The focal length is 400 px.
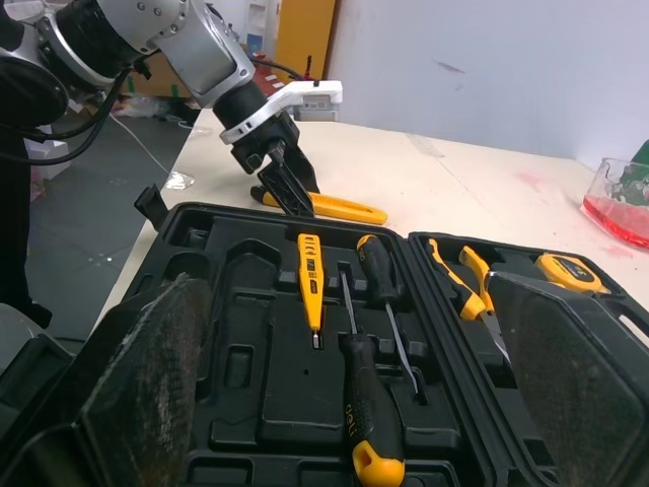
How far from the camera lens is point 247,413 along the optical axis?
7.64 inches

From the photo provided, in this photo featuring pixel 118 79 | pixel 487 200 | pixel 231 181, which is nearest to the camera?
pixel 118 79

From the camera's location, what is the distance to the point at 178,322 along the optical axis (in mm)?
78

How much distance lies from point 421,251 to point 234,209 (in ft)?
0.51

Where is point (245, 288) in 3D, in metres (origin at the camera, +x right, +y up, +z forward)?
(-0.052, -0.032, 0.269)

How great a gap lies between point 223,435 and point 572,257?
35.6 cm

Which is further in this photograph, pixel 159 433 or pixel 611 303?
pixel 611 303

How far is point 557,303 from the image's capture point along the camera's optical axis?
0.236ft

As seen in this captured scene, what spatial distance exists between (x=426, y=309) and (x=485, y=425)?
0.08 m

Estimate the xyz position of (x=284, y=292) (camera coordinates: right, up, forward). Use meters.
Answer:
(-0.027, -0.035, 0.277)

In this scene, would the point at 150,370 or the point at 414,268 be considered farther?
the point at 414,268

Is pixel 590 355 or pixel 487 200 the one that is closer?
pixel 590 355

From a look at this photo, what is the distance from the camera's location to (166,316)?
7.2cm

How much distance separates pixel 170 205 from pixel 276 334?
193mm

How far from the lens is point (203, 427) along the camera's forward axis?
185mm

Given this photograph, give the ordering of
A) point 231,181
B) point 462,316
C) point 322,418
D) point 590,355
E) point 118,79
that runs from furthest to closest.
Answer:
point 231,181 → point 118,79 → point 462,316 → point 322,418 → point 590,355

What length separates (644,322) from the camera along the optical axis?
0.31 m

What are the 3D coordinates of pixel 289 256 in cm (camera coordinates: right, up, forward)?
(-2.5, -1.1, 30.0)

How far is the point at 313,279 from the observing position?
0.919ft

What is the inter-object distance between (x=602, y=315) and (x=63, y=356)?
0.661 ft

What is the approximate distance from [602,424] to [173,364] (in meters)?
0.07

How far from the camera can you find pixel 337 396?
8.00 inches

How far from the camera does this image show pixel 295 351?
223 mm
